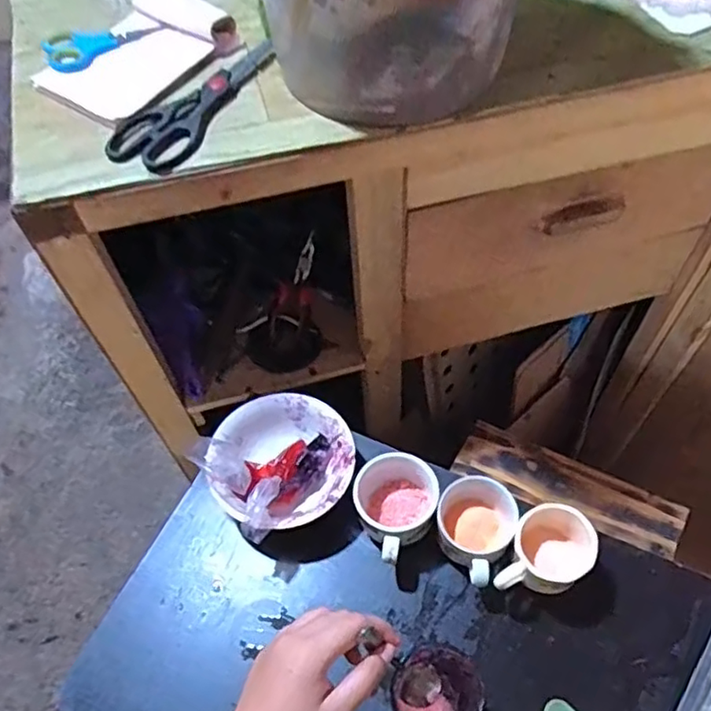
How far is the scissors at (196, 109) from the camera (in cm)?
57.2
